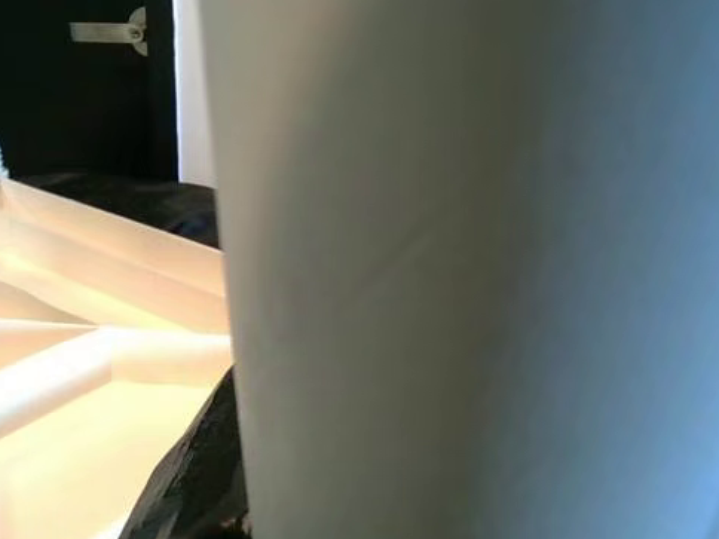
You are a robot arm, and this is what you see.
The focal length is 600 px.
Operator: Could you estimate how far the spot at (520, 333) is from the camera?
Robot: 5.0 centimeters
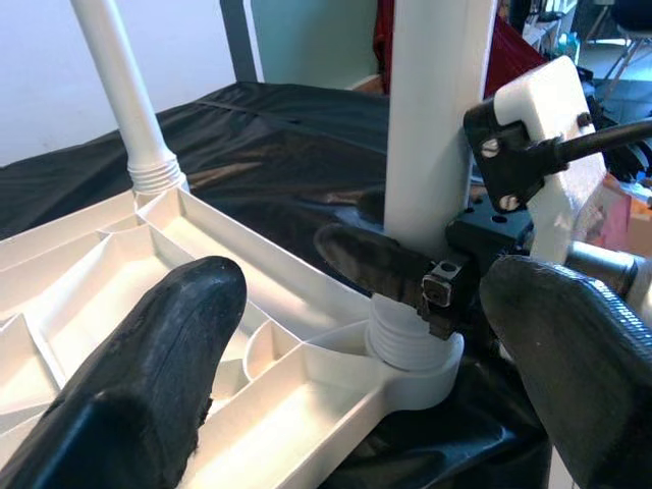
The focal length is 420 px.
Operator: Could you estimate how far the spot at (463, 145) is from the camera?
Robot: 16.4 centimeters
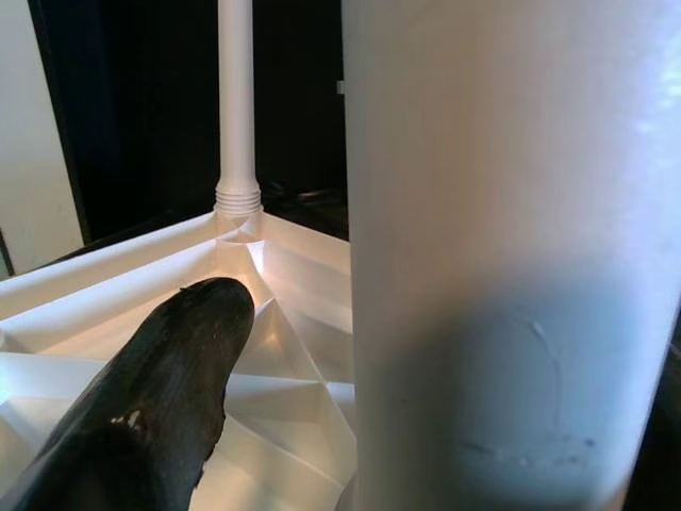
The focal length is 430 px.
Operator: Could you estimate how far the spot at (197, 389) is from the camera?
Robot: 6.9 centimeters
